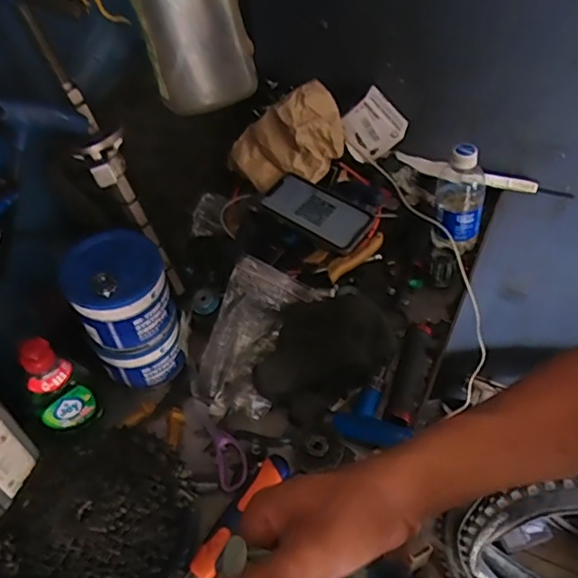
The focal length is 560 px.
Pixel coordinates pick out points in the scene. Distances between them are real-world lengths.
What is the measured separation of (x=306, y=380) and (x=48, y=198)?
1.125 feet

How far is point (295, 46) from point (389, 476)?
0.72m

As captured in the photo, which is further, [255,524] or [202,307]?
[202,307]

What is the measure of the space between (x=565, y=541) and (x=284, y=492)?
4.354 ft

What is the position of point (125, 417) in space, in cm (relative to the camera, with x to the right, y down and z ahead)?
(-18.9, 14.8, 64.8)

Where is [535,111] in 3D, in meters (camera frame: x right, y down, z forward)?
(0.349, -0.252, 0.793)

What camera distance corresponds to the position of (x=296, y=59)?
888 mm

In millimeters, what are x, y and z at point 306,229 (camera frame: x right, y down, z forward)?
(23, -79, 736)

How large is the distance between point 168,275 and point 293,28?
430 mm

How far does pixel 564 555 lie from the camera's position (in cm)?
135.1

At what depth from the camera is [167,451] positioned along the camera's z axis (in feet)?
1.99

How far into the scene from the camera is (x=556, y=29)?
661mm

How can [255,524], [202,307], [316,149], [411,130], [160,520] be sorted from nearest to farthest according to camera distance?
[255,524] → [160,520] → [202,307] → [316,149] → [411,130]

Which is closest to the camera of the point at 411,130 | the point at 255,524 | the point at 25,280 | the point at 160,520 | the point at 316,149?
the point at 255,524

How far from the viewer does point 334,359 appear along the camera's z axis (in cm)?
62.8

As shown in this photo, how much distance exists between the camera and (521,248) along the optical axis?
923mm

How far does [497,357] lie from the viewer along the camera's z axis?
123.0 centimetres

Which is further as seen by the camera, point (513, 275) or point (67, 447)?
point (513, 275)

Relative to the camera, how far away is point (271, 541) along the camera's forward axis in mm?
328

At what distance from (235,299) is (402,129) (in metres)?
0.38

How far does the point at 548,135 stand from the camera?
2.641 ft

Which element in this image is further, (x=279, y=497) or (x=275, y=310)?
(x=275, y=310)

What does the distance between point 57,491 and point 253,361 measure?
24.8 centimetres
